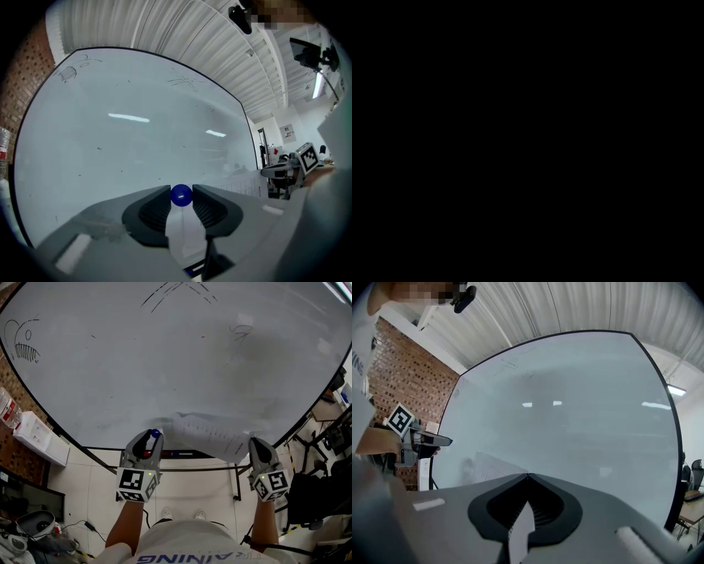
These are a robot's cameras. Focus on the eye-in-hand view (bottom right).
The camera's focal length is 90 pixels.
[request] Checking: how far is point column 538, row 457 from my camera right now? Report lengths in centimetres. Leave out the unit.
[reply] 21.0
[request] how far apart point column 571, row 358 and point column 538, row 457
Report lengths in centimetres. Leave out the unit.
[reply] 31.9
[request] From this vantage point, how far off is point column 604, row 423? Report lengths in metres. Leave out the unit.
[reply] 0.174
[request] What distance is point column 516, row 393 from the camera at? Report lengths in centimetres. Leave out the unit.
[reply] 30.3
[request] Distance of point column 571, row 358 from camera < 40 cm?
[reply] Yes
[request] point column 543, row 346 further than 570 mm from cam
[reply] No
